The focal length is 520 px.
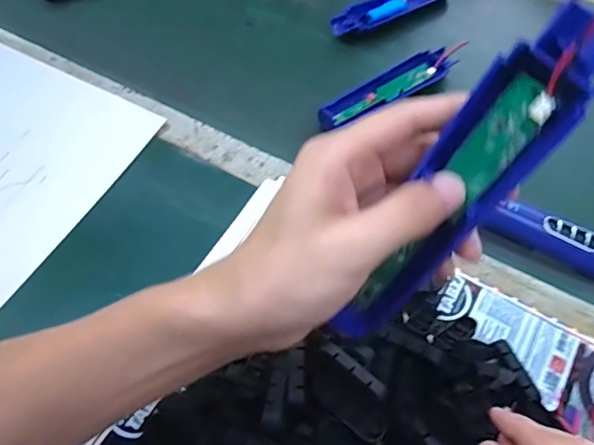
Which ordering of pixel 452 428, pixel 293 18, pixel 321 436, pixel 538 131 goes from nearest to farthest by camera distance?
pixel 538 131 → pixel 321 436 → pixel 452 428 → pixel 293 18

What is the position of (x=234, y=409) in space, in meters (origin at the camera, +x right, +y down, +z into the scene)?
(-0.037, 0.111, 0.312)

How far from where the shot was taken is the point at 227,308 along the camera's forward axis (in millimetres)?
224

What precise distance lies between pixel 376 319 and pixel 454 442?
117 millimetres

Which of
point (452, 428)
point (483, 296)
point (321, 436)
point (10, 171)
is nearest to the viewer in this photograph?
point (321, 436)

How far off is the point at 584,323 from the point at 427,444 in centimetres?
19.5

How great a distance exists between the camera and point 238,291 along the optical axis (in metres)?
0.222

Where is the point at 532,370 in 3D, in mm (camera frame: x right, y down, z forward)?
(174, 109, 388)

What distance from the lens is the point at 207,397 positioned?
12.86 inches

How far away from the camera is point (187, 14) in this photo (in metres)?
0.604

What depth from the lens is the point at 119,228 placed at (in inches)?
17.16

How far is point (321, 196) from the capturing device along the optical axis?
0.719 feet

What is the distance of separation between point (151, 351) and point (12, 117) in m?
0.348

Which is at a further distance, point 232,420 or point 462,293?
point 462,293

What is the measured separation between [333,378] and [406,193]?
0.147 m

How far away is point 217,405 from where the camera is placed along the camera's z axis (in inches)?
12.54

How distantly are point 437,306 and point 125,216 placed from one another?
26.6 cm

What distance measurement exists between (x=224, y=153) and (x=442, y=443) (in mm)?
303

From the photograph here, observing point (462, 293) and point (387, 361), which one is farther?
point (462, 293)

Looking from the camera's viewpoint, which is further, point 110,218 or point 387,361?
point 110,218

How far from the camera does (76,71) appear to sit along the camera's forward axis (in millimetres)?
533

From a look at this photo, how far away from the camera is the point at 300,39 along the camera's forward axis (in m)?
0.589

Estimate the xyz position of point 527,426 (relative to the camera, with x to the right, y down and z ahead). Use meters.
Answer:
(0.118, 0.105, 0.271)
